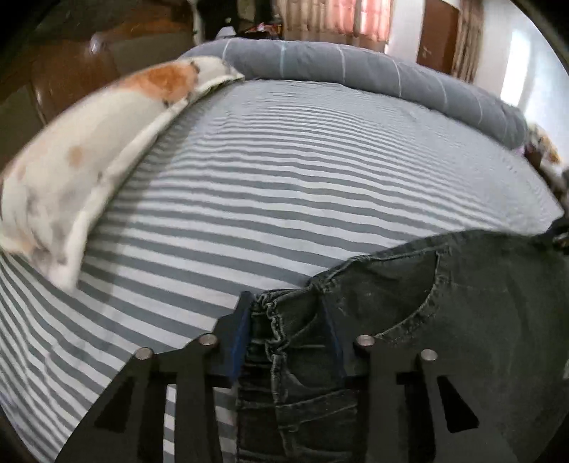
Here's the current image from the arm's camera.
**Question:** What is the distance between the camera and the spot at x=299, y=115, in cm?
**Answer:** 33.2 cm from the camera.

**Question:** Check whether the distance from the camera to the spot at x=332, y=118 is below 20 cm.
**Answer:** no

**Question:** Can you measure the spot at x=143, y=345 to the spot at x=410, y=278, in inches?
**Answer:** They're about 7.2 in apart.

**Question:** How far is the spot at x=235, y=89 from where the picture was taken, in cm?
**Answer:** Roughly 46.3 cm from the viewpoint.

